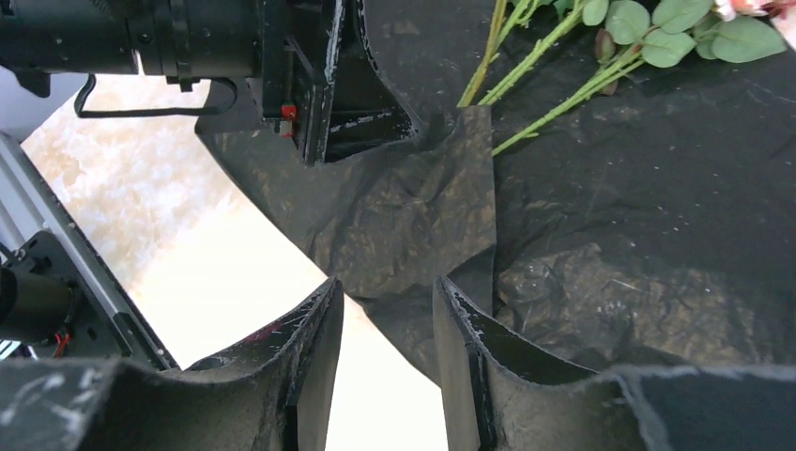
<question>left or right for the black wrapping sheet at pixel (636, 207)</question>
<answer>Right, judging by the image.</answer>
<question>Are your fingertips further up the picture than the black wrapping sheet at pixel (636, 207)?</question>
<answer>No.</answer>
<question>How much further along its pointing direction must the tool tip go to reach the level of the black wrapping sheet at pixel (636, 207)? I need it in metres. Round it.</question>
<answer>0.14 metres.</answer>
